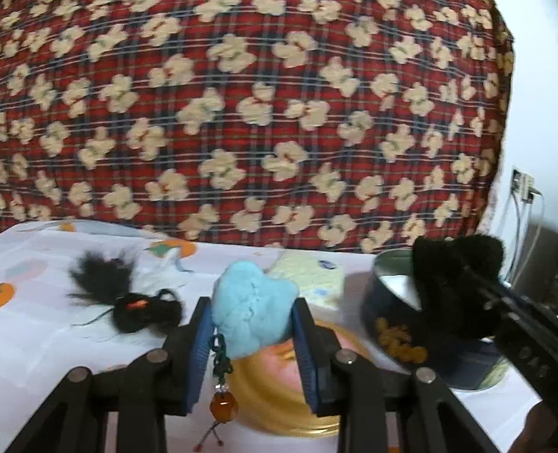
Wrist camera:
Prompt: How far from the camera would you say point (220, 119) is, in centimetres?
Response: Approx. 42.4 cm

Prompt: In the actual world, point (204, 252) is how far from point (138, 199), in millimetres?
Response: Approx. 161 mm

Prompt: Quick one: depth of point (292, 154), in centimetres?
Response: Approx. 46.5 cm

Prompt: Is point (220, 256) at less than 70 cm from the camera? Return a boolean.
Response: True

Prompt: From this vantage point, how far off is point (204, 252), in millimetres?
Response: Approx. 467 mm

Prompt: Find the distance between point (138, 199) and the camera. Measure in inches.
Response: Approx. 17.8 in

